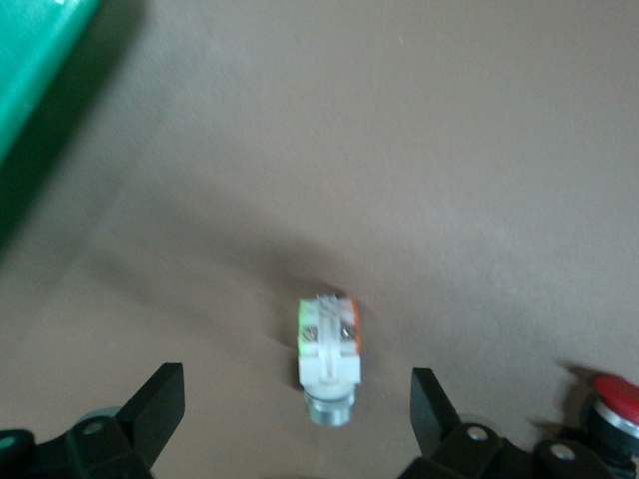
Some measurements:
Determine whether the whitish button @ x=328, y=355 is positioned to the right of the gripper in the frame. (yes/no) Yes.
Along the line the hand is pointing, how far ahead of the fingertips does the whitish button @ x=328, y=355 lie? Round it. 2 centimeters.
